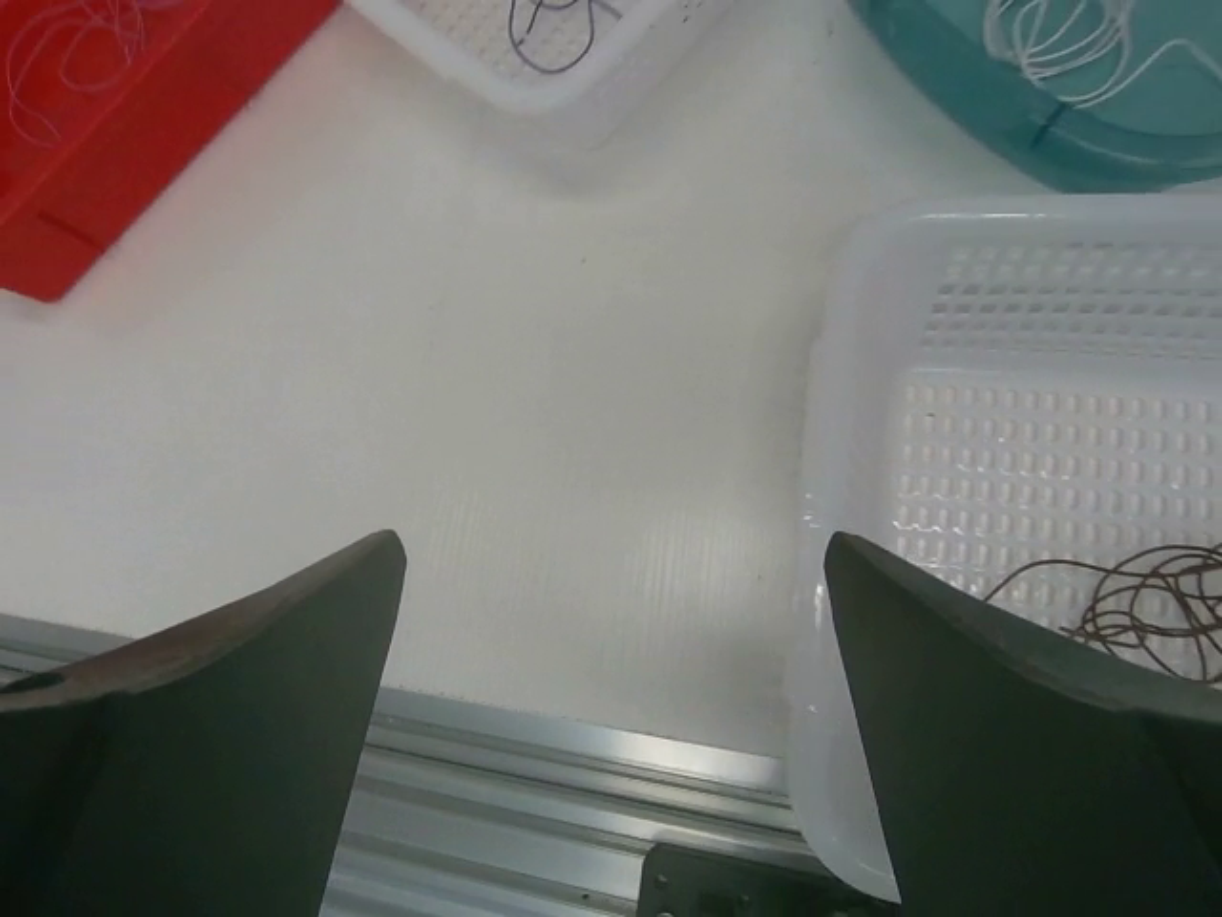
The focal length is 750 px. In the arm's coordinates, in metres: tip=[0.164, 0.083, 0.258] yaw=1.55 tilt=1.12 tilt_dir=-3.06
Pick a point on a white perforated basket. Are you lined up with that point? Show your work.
White perforated basket: at (1016, 363)
Going straight down, the gripper lands at: (719, 594)
Offset right in the image ≈ 0.156 m
Offset up in the image ≈ 0.113 m
Image right, in the arm's axes = (cos(yaw), sin(yaw)) = (cos(1.55), sin(1.55)) = (0.021, 1.000)
Image up, in the arm's axes = (-sin(yaw), cos(yaw)) = (-1.000, 0.021)
Move = offset right × image right + offset up × image up = 0.156 × (0.021, 1.000) + 0.113 × (-1.000, 0.021) = (-0.110, 0.158) m
Target = tip + move = (0.164, 0.083) + (-0.110, 0.158) = (0.054, 0.241) m
Distance to move = √((-0.110)² + 0.158²) = 0.193 m
Lined up (within 0.02 m)? 0.193 ≥ 0.02, so no
